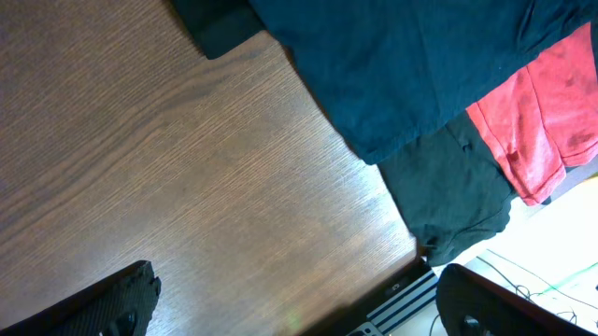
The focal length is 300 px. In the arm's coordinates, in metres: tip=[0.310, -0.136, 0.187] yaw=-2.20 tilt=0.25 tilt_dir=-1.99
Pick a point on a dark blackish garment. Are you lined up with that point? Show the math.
Dark blackish garment: pixel (453, 194)
Spot straight below the gripper: (244, 126)
Gap right in the picture ≈ 0.228 m
Gap up in the picture ≈ -0.087 m
Picture right, in the arm's axes = (cos(yaw), sin(yaw)) = (cos(-2.20), sin(-2.20)) = (-0.589, -0.808)
Picture up, in the arm's axes = (-sin(yaw), cos(yaw)) = (0.808, -0.589)
Move = gap right · picture right + gap up · picture up = 0.228 · (-0.589, -0.808) + (-0.087) · (0.808, -0.589) = (-0.205, -0.133) m
Target = tip + move = (0.310, -0.136) + (-0.205, -0.133) = (0.105, -0.269) m
Length of the move = √((-0.205)² + (-0.133)²) = 0.244 m
Lined up (within 0.02 m)? 0.244 ≥ 0.02, so no
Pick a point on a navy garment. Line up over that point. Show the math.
Navy garment: pixel (402, 60)
Spot straight below the gripper: (244, 126)
Gap right in the picture ≈ 0.135 m
Gap up in the picture ≈ 0.057 m
Picture right, in the arm's axes = (cos(yaw), sin(yaw)) = (cos(-2.20), sin(-2.20)) = (-0.589, -0.808)
Picture up, in the arm's axes = (-sin(yaw), cos(yaw)) = (0.808, -0.589)
Move = gap right · picture right + gap up · picture up = 0.135 · (-0.589, -0.808) + 0.057 · (0.808, -0.589) = (-0.033, -0.143) m
Target = tip + move = (0.310, -0.136) + (-0.033, -0.143) = (0.277, -0.279) m
Length of the move = √((-0.033)² + (-0.143)²) = 0.147 m
Lined up to begin with (within 0.02 m)? 0.147 ≥ 0.02, so no
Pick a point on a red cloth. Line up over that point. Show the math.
Red cloth: pixel (534, 117)
Spot straight below the gripper: (244, 126)
Gap right in the picture ≈ 0.298 m
Gap up in the picture ≈ 0.002 m
Picture right, in the arm's axes = (cos(yaw), sin(yaw)) = (cos(-2.20), sin(-2.20)) = (-0.589, -0.808)
Picture up, in the arm's axes = (-sin(yaw), cos(yaw)) = (0.808, -0.589)
Move = gap right · picture right + gap up · picture up = 0.298 · (-0.589, -0.808) + 0.002 · (0.808, -0.589) = (-0.174, -0.242) m
Target = tip + move = (0.310, -0.136) + (-0.174, -0.242) = (0.136, -0.378) m
Length of the move = √((-0.174)² + (-0.242)²) = 0.298 m
Lined up to begin with (within 0.02 m)? 0.298 ≥ 0.02, so no
